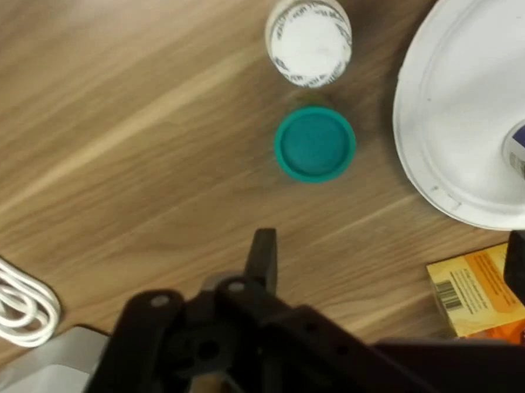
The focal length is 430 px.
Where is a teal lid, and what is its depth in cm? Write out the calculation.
Location: (316, 142)
Endpoints: (276, 132), (352, 157)
Size in the image = √((352 − 276)² + (157 − 132)²) = 80 px
True size ≈ 5.0 cm
Distance = focal length × true size / size in the image = 430 × 5.0 / 80 = 26.9 cm
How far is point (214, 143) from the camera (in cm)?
32.2
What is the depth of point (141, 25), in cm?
27.9
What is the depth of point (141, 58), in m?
0.289
